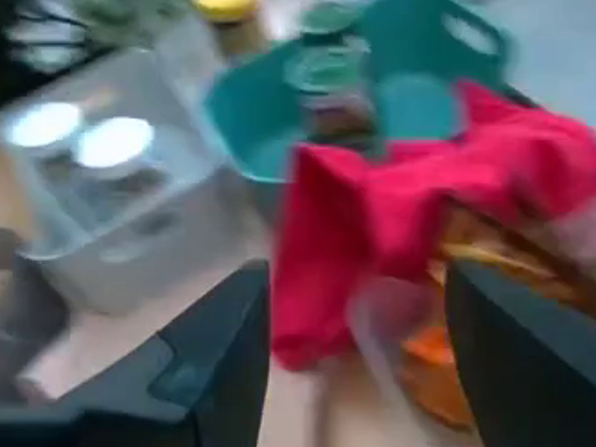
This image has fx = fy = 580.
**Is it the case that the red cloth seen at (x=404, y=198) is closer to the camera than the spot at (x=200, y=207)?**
yes

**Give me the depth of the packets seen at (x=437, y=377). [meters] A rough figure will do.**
The packets seen at (x=437, y=377) appears at a camera distance of 0.30 m.

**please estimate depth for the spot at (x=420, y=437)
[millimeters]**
The camera is separated from the spot at (x=420, y=437) by 322 mm.

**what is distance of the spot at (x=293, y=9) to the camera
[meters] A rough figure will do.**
In camera coordinates, the spot at (x=293, y=9) has a depth of 0.62 m.

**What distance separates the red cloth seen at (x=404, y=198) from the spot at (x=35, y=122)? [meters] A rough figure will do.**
Straight-line distance, the red cloth seen at (x=404, y=198) to the spot at (x=35, y=122): 0.28 m.

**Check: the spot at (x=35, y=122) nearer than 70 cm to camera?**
yes

